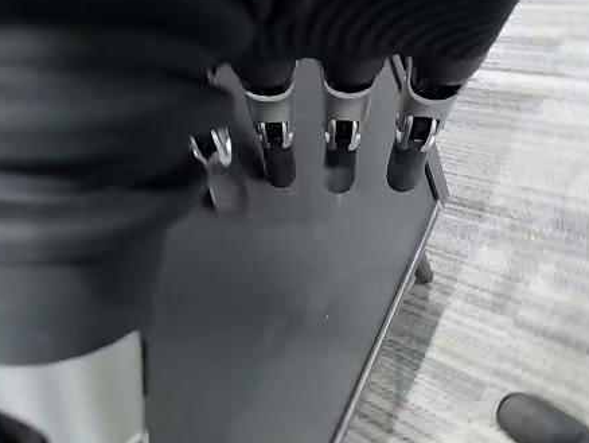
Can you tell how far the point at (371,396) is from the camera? 61.8 centimeters
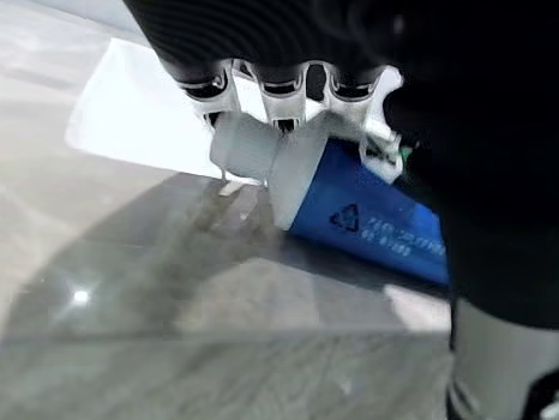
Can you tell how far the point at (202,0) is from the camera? 7.5 centimeters
